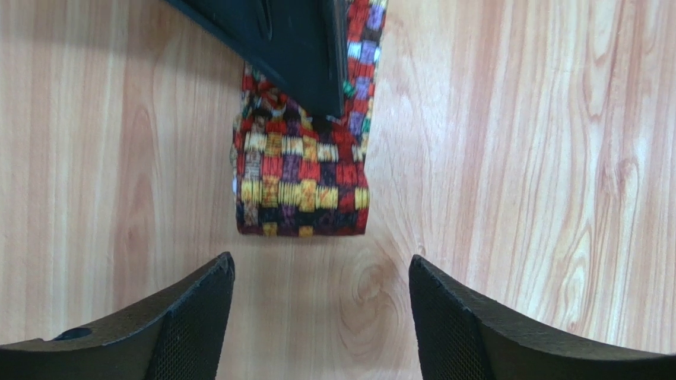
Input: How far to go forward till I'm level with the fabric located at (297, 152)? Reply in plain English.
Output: The forward offset of the fabric located at (297, 152) from the gripper's fingertips along the tool axis is 0.024 m.
